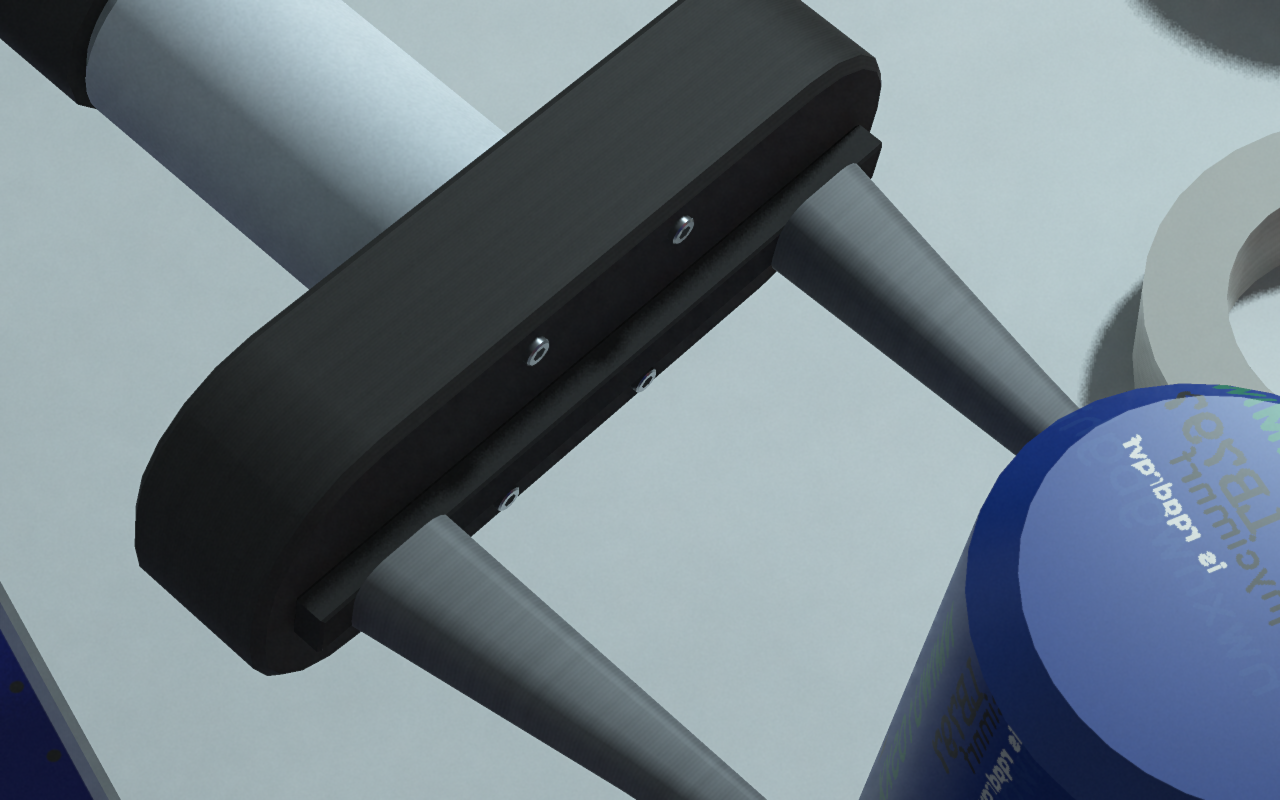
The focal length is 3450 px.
Input: Please compare point x=170, y=393 and point x=372, y=165 and say which is nearer to the camera. Return JSON.
Output: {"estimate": "point x=372, y=165"}
Input: How far does the camera sit from point x=826, y=62, in cm? Return JSON.
Output: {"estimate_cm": 56.0}
Input: Please report the distance between the lens and point x=711, y=342. (Unit: cm) Return JSON.
Output: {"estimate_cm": 79.8}
